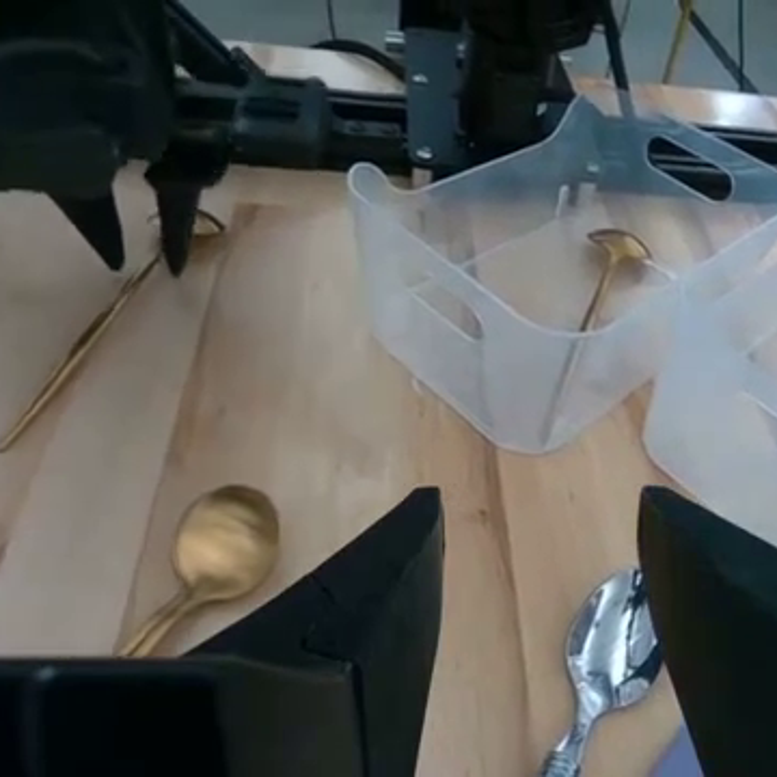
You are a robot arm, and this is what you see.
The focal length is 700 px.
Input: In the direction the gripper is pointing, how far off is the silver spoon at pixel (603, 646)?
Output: 4 inches
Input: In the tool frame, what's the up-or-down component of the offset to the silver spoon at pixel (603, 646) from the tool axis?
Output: Down: 5 inches
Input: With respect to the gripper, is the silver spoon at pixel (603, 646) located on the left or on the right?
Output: Right
